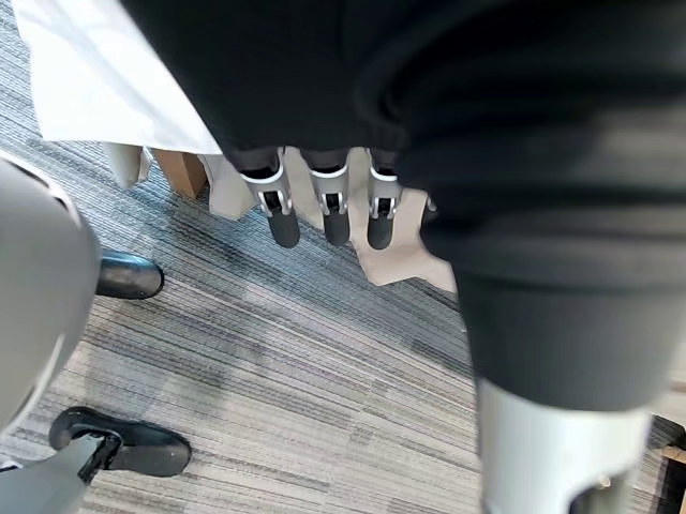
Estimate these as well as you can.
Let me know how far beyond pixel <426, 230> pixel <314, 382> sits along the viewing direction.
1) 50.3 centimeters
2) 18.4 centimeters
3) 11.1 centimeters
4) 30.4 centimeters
1
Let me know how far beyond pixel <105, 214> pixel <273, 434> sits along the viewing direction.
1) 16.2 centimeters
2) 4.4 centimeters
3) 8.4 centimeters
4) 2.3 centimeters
3
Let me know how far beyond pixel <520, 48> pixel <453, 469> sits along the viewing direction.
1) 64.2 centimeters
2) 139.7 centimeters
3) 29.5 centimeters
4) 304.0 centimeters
1
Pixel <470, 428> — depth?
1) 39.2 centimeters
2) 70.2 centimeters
2
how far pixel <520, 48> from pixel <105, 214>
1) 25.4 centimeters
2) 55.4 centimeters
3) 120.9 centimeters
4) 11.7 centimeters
2
